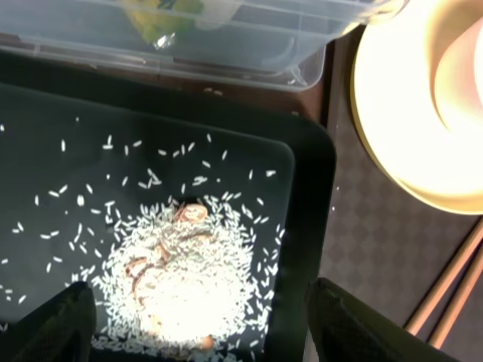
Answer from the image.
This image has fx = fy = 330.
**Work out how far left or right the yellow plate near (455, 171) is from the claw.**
Looks like 20.8 cm to the right.

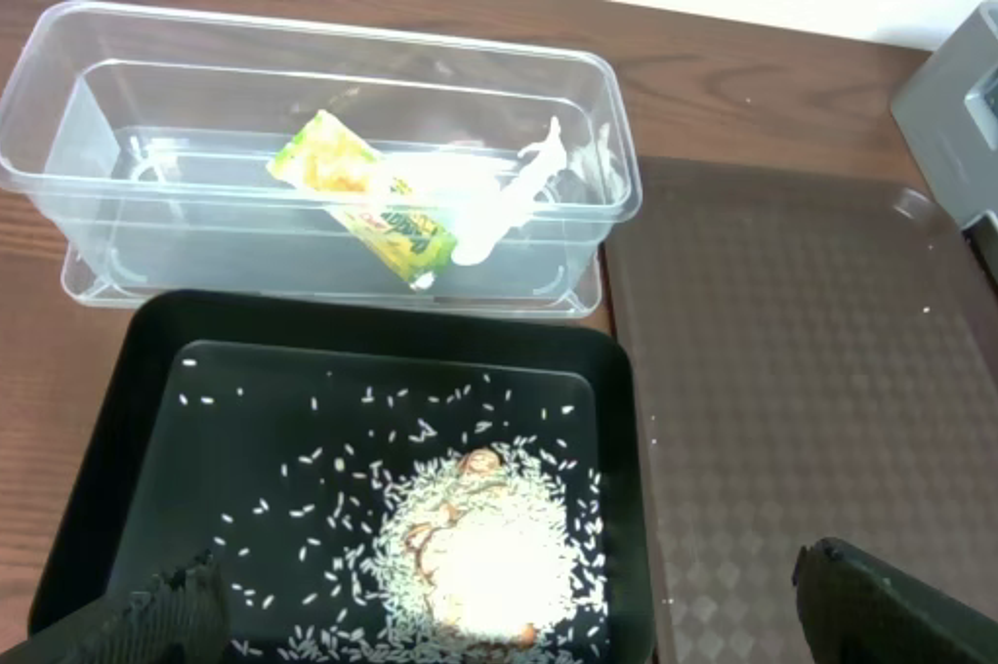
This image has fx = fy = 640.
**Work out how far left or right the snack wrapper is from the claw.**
Looks like 11.7 cm to the left.

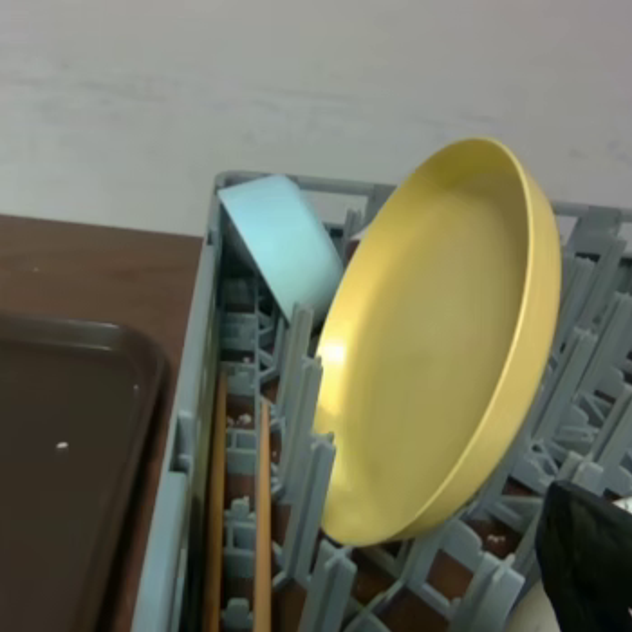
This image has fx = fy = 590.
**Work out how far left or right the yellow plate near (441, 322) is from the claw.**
Looks like 9.7 cm to the right.

